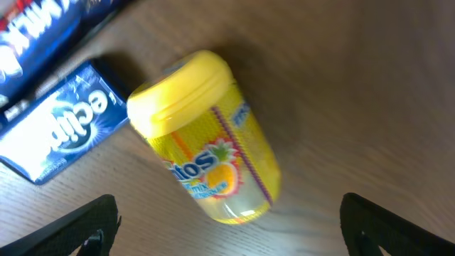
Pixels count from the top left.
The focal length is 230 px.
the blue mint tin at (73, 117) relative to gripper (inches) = 3.1 to the left, 1.0 up, 1.5 forward
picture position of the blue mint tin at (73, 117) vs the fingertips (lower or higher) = higher
